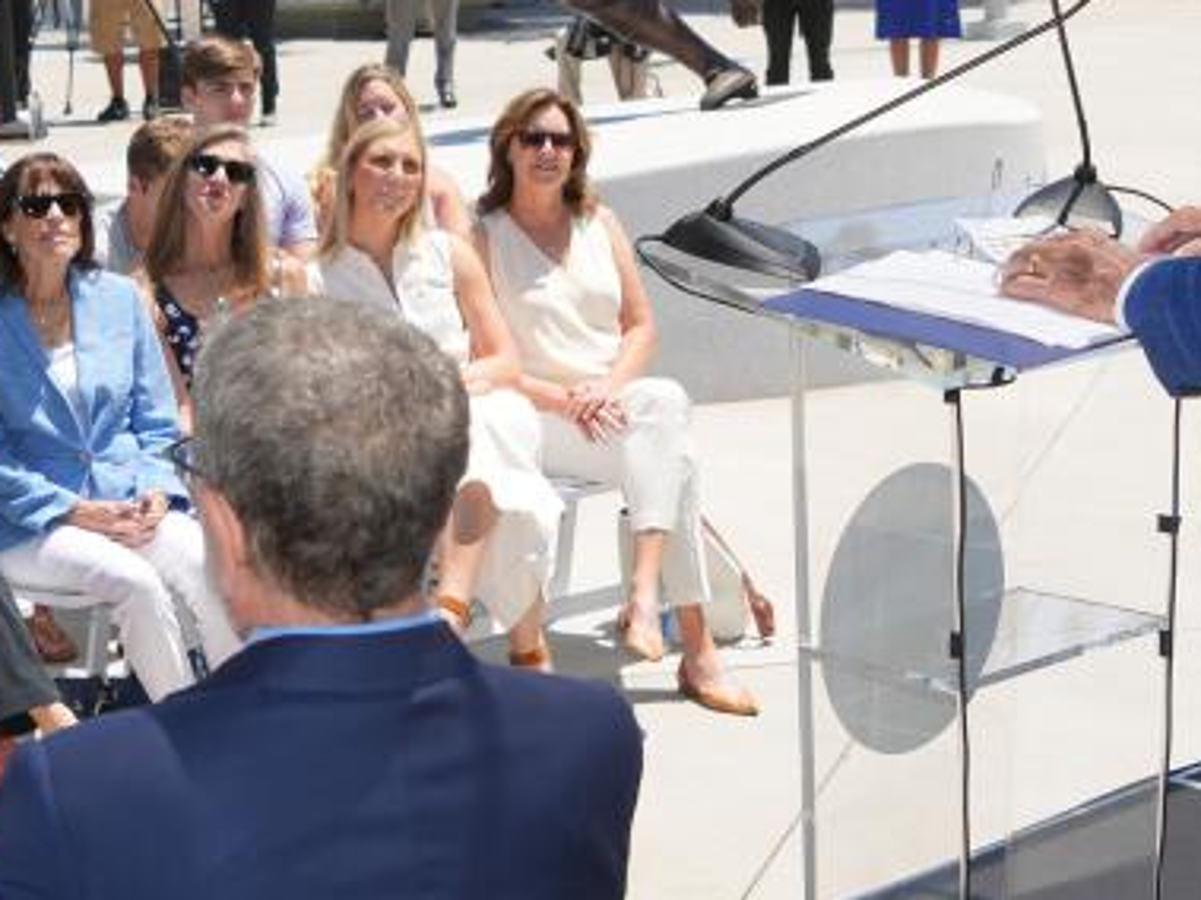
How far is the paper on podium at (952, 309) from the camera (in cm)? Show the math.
Edge pixels: (822, 275), (1123, 341)
Actual span ≈ 32.8 cm
Span in the image = √((1123 - 822)² + (341 - 275)²) = 308 px
Focal length ≈ 2860 px
Depth = focal length · actual span / span in the image = 2860 · 32.8 / 308 = 304.6 cm
